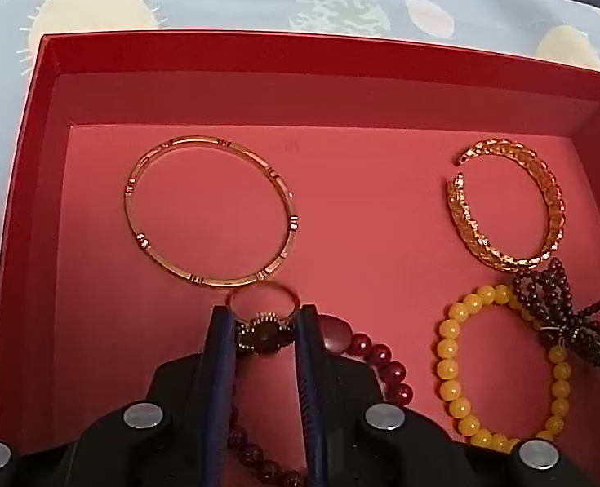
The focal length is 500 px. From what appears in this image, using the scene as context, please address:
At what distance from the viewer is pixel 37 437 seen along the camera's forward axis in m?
0.12

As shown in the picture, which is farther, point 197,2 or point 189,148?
point 197,2

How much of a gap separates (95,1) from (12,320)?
161mm

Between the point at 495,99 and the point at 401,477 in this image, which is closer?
the point at 401,477

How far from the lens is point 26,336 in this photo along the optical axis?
118 millimetres

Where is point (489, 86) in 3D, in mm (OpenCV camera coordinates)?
(77, -61, 184)

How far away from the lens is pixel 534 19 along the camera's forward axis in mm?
246

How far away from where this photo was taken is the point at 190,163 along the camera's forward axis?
0.18 m

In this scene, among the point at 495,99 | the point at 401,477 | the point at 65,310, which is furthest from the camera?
the point at 495,99

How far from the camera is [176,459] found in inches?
2.85

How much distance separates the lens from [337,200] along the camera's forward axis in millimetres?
184

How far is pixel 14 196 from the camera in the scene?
0.363ft

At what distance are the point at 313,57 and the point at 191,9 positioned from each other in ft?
0.28

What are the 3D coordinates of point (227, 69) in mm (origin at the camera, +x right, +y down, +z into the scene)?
(-24, -58, 160)

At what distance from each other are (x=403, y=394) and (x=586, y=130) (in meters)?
0.16

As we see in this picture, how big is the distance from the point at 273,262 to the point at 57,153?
0.08 meters

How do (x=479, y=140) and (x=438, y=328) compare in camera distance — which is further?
(x=479, y=140)

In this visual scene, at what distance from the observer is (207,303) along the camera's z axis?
6.29 inches

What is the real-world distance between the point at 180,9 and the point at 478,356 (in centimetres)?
19.3

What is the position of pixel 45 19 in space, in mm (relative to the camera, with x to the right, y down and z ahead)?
(-114, -99, 189)

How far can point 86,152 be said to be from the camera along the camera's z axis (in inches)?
6.64

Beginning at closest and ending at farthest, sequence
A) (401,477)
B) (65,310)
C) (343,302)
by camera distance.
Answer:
(401,477) → (65,310) → (343,302)

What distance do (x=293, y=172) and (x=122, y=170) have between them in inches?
2.46
